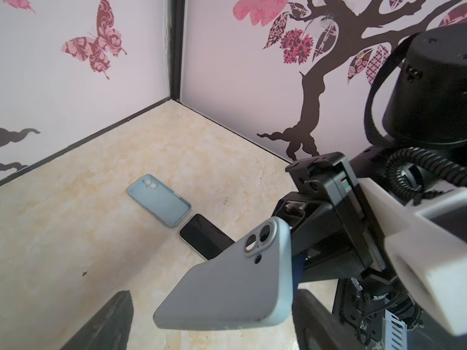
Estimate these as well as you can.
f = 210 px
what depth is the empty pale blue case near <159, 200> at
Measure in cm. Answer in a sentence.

From where the picture was taken, the empty pale blue case near <159, 200> is about 51.2cm away.

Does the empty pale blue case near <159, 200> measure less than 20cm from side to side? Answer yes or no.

yes

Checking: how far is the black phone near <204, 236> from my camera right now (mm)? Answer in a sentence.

Along the camera's viewing axis, the black phone near <204, 236> is 464mm out.

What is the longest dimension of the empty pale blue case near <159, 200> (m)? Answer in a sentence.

In real life, the empty pale blue case near <159, 200> is about 0.153m long.

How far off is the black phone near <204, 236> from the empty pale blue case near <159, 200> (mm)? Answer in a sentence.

A string stretched from the empty pale blue case near <159, 200> to the black phone near <204, 236> would measure 139mm.

